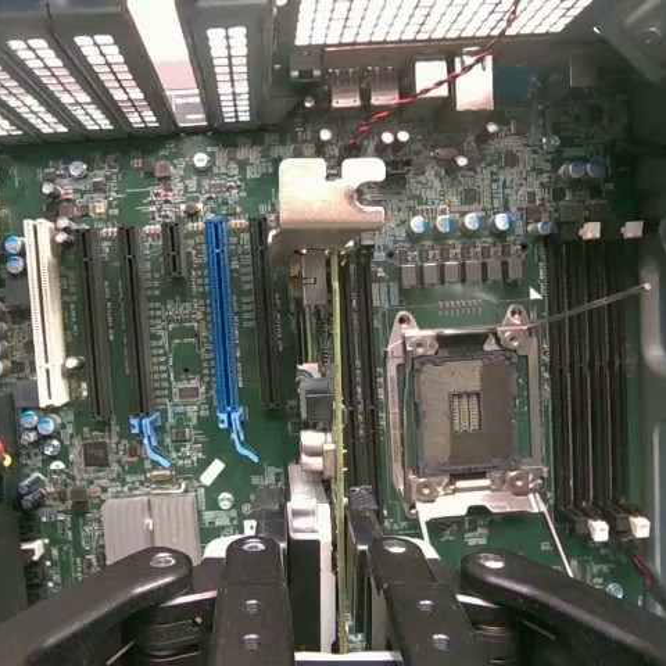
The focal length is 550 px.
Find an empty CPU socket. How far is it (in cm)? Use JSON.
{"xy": [459, 408], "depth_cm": 26.8}
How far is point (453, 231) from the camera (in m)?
0.265
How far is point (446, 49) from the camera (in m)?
0.231
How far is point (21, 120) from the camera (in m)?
0.227
